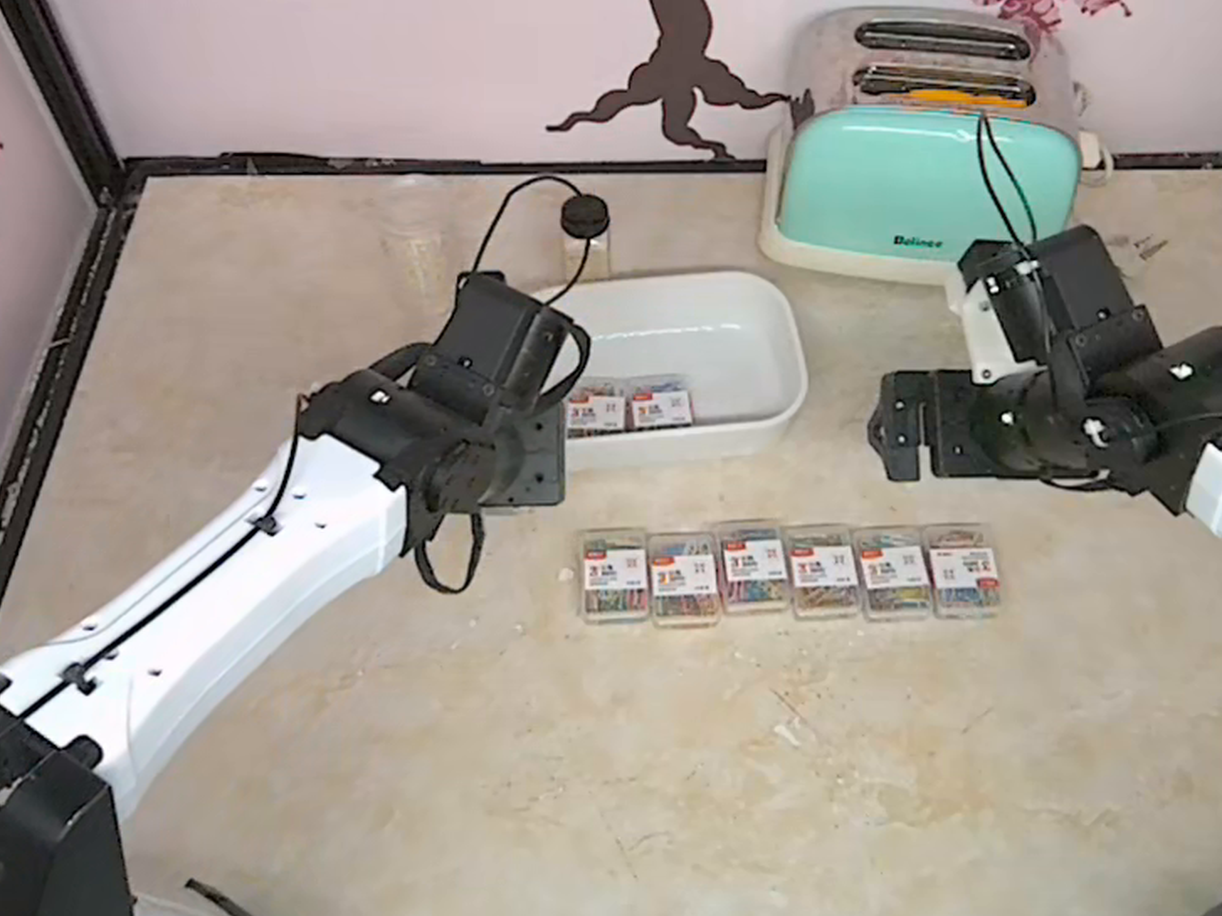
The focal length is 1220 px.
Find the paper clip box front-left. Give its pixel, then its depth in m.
(614, 565), 0.930 m
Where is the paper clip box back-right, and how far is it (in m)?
(824, 560), 0.934 m
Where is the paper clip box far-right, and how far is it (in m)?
(752, 560), 0.933 m
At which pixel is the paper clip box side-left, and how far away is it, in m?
(679, 573), 0.929 m
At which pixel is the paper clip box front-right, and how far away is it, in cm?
(967, 584), 92.3 cm
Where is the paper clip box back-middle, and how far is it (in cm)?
(896, 563), 93.1 cm
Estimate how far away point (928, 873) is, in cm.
81.9
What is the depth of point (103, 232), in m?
1.253
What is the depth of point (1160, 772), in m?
0.859
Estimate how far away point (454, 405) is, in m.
0.639
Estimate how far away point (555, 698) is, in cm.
89.5
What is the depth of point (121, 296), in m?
1.162
